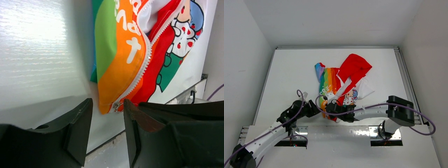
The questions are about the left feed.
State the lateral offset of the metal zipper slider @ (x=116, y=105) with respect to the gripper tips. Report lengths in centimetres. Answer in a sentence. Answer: To line the gripper up with the metal zipper slider @ (x=116, y=105), it needs to move 1.1 centimetres to the right.
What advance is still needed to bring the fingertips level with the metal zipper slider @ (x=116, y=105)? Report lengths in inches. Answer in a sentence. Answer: Moving straight along its axis, the tool tip reaches the level of the metal zipper slider @ (x=116, y=105) after 0.9 inches.
